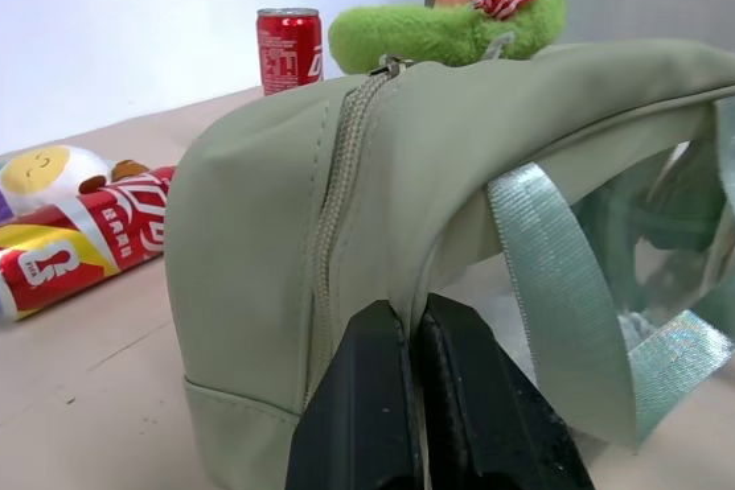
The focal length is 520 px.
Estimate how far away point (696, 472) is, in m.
0.217
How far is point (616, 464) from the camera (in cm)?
22.0
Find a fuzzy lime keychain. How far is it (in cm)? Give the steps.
Location: (509, 23)
Edge pixels: (329, 33), (563, 7)
Size in pixels = sqrt((563 - 329)**2 + (33 - 7)**2) = 235 px
True size ~ 7.3 cm
Distance = focal length * true size / size in pixels = 520 * 7.3 / 235 = 16.2 cm
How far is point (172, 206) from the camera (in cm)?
13.7
